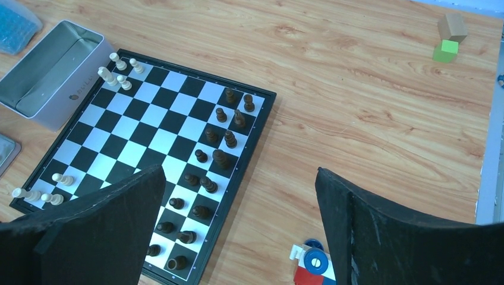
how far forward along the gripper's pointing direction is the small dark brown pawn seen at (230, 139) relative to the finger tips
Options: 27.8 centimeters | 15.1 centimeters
15.1 centimeters
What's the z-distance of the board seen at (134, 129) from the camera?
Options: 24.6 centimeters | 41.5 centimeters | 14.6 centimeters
41.5 centimeters
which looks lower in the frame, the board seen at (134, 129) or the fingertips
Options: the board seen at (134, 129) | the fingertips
the fingertips
